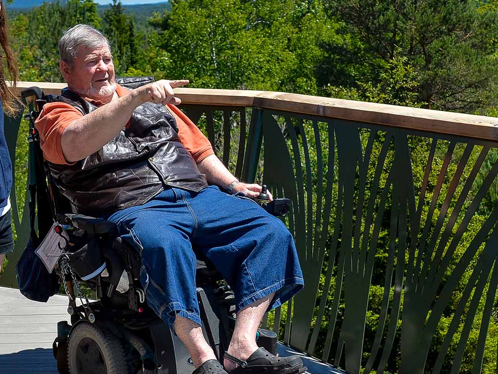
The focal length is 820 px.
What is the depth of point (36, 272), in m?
2.855
